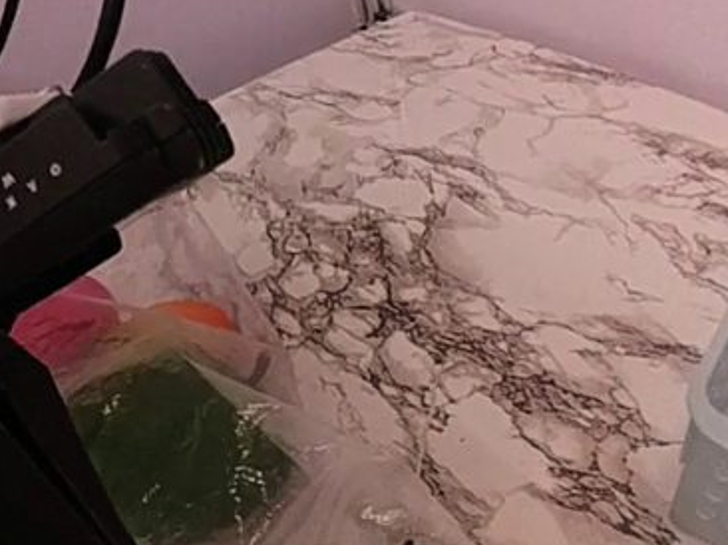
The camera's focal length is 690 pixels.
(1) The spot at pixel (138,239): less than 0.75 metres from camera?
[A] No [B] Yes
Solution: [B] Yes
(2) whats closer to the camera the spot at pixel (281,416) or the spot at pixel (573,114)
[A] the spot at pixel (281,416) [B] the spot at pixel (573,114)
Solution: [A] the spot at pixel (281,416)
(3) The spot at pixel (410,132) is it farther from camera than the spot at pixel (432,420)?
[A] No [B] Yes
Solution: [B] Yes
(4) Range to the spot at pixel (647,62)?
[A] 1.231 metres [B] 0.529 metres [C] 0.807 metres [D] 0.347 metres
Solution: [B] 0.529 metres
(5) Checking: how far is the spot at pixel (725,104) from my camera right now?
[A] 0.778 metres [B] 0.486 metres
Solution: [B] 0.486 metres
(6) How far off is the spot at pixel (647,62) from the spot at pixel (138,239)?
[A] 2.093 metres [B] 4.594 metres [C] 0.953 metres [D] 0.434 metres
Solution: [D] 0.434 metres
